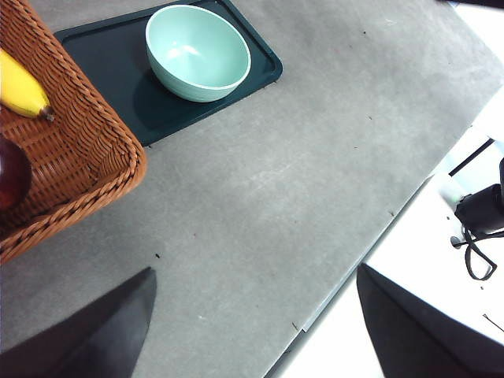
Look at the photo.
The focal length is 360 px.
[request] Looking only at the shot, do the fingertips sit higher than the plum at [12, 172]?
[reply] No.
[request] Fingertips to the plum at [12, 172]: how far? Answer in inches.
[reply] Right now, the plum at [12, 172] is 9.7 inches from the gripper tips.
